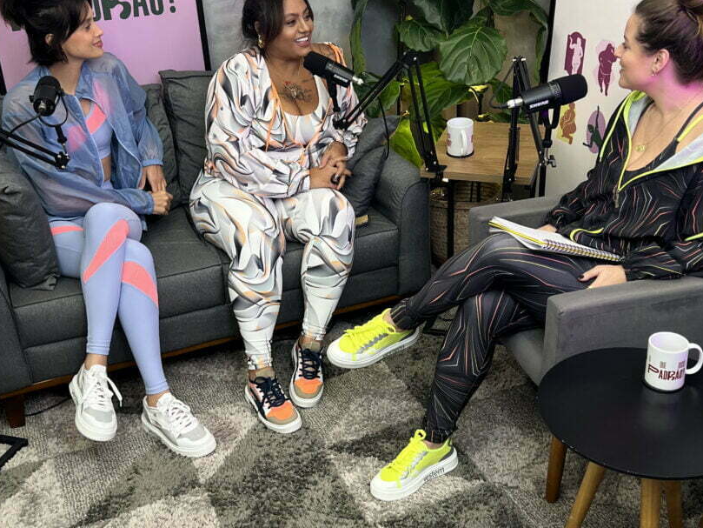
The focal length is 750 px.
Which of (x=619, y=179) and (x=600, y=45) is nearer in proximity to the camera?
(x=619, y=179)

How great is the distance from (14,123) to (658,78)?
6.00ft

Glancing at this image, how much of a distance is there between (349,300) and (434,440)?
762mm

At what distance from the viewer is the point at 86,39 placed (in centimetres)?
231

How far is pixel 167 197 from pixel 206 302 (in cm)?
42

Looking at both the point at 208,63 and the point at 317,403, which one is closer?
the point at 317,403

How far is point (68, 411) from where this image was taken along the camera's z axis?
2350mm

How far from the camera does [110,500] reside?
1.98m

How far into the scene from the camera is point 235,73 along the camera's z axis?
8.10ft

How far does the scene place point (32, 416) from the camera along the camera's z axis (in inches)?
91.8

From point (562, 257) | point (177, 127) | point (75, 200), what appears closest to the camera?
point (562, 257)

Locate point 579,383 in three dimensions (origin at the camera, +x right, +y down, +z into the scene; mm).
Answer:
(497, 260, 1640)

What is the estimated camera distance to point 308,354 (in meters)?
2.41

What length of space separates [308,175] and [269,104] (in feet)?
0.87

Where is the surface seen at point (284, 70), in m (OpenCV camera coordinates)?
(-0.23, -0.65, 2.55)

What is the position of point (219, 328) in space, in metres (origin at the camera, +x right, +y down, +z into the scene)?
(-0.43, 0.21, 2.46)

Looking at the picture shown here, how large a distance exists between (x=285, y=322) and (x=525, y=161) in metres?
0.97

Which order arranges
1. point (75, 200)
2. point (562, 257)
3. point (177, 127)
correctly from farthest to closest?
point (177, 127), point (75, 200), point (562, 257)

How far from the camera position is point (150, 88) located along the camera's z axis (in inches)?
110

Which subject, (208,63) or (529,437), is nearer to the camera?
(529,437)

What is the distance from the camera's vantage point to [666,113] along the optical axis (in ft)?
6.24

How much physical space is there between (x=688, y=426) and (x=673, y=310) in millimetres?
371

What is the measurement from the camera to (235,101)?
8.09 ft
